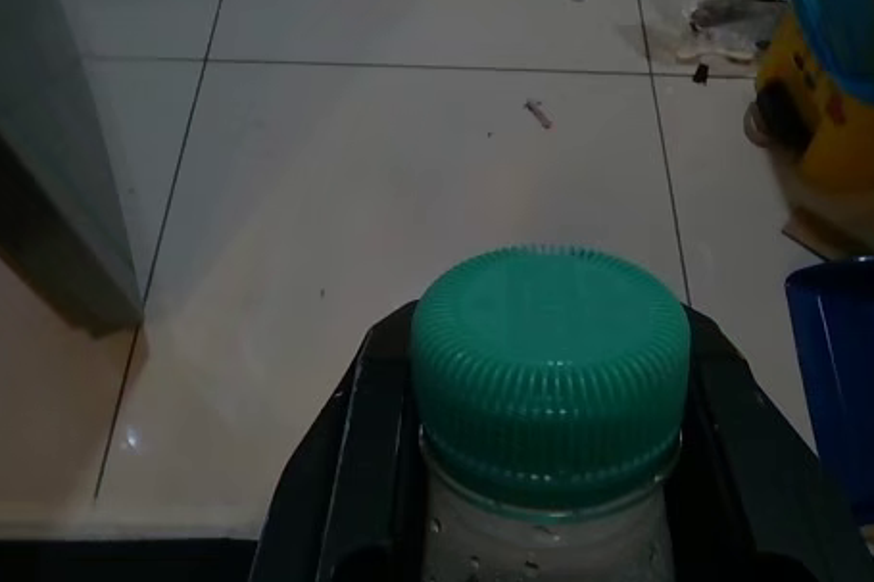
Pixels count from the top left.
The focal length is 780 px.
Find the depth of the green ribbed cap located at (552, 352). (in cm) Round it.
7
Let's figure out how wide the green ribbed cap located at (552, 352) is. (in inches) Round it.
1
